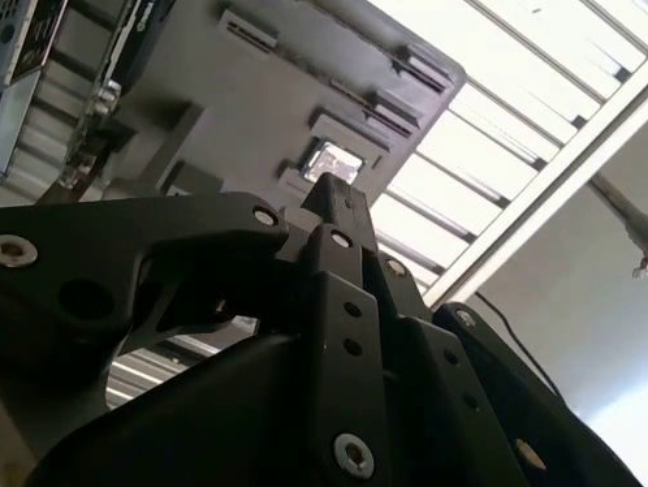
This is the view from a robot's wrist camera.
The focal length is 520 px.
Q: Depth of the spot at pixel (x=80, y=339) from the viewer, in meters? Leave out the unit.
A: 0.065
Q: How far off is the spot at pixel (x=573, y=232) from whoever took this picture, in meters? Leave out the unit.
A: 0.865
Q: Tell me the distance between the camera and the spot at pixel (x=120, y=61). I need it in meters. Leave out the unit.
A: 0.262
